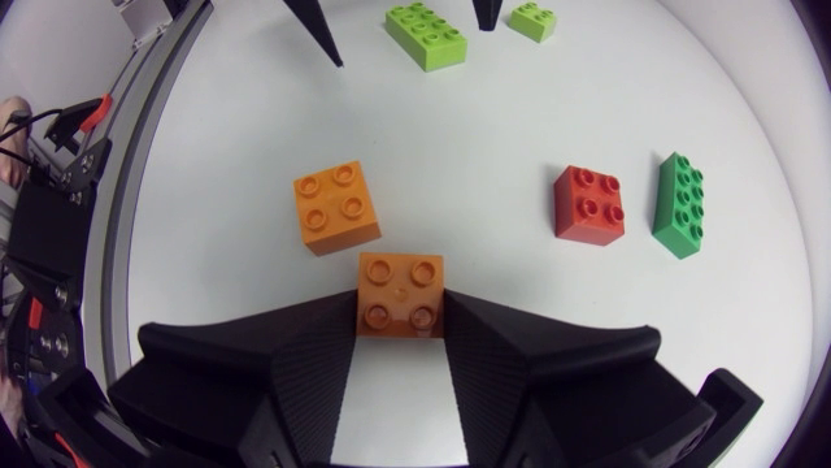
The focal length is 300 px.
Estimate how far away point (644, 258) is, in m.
0.125
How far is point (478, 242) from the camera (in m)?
0.132
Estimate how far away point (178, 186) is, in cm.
14.9
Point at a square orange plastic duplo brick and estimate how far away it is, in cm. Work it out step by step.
Location: (399, 277)
Opposite edges: (399, 337), (402, 255)
Span in pixels = √((402 − 399)² + (337 − 255)²) = 82 px
Physical span ≈ 3.1 cm
Depth = focal length × physical span ÷ span in pixels = 300 × 3.1 ÷ 82 = 11.3 cm
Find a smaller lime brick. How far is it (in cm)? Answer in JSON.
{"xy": [533, 21], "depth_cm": 18.2}
